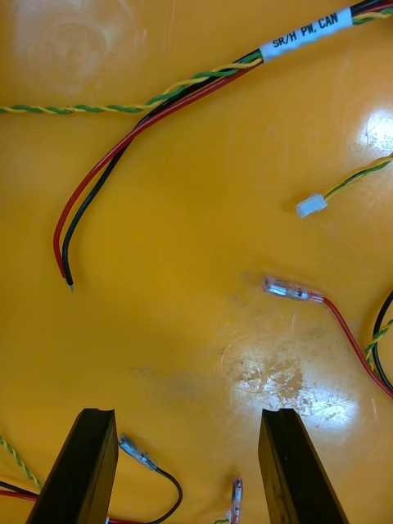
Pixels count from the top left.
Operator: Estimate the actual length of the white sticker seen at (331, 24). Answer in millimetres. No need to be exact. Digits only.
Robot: 26
